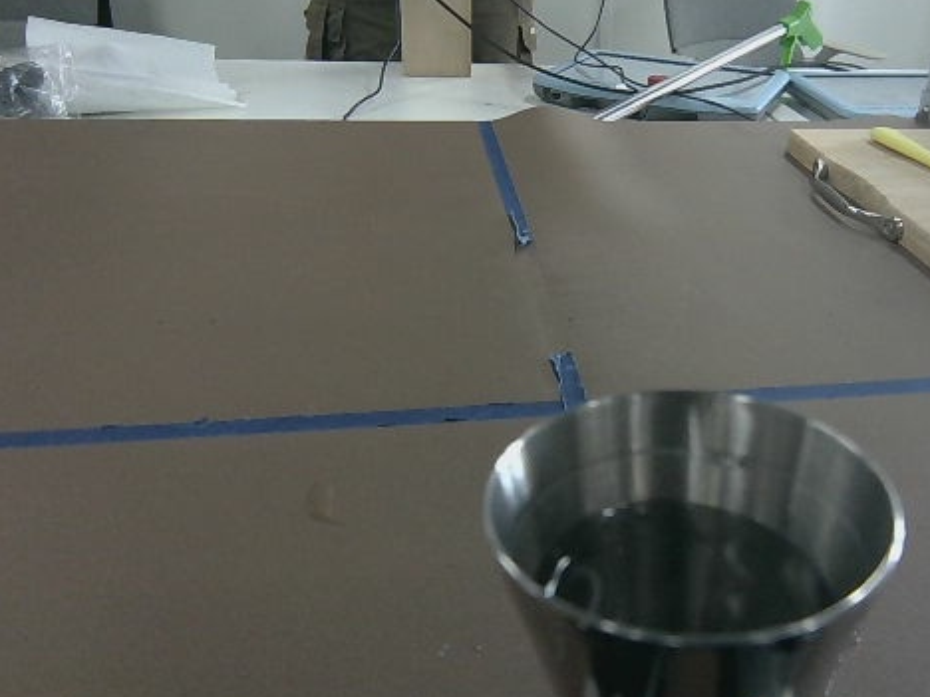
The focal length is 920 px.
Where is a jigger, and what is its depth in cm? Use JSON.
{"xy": [694, 545], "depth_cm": 21.2}
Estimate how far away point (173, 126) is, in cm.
65.3
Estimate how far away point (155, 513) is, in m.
0.287
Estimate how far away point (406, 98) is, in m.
1.174
